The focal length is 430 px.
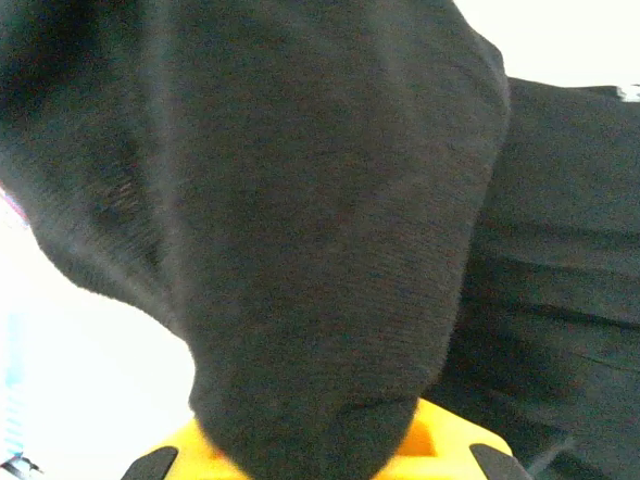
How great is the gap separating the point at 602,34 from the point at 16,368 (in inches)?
21.64

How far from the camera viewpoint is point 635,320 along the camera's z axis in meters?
0.19

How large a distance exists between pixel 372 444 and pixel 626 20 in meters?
0.22

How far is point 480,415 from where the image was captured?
215mm

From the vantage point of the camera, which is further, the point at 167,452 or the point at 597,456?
the point at 597,456

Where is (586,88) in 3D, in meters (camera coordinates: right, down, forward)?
(0.124, -0.071, 0.197)

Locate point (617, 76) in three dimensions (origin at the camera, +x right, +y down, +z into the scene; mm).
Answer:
(135, -74, 191)

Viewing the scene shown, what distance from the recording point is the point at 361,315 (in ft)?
0.21

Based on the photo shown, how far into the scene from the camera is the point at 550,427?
20.4cm

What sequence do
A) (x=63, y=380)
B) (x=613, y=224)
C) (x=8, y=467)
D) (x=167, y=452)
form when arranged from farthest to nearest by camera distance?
(x=8, y=467) → (x=63, y=380) → (x=613, y=224) → (x=167, y=452)

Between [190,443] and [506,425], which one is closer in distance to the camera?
[190,443]

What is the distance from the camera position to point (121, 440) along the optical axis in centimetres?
36.3

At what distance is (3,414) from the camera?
1.491ft

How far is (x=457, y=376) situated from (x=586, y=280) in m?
0.08

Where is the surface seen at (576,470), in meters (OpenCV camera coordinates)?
(0.123, 0.111, 0.204)

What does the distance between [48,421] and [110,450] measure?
9.0 centimetres

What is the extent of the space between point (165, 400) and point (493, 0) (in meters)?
0.35

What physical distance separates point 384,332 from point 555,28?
20.4 cm

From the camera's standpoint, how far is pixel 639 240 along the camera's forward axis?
0.617 ft

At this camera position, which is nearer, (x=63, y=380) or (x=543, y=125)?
(x=543, y=125)

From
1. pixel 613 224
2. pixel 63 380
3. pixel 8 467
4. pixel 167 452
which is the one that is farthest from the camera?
pixel 8 467

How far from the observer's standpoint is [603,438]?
198mm

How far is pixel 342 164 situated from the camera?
68mm
